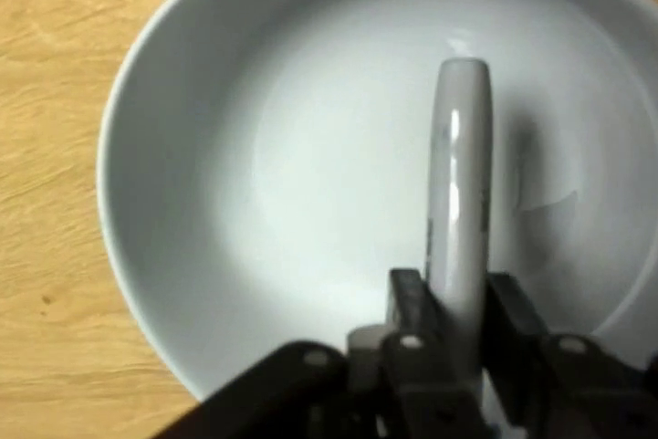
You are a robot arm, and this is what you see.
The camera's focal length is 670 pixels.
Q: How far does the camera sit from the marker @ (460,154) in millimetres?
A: The camera is 153 mm from the marker @ (460,154).
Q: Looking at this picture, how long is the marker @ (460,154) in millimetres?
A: Roughly 61 mm at its longest.
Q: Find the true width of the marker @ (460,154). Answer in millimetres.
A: Something like 14 mm.
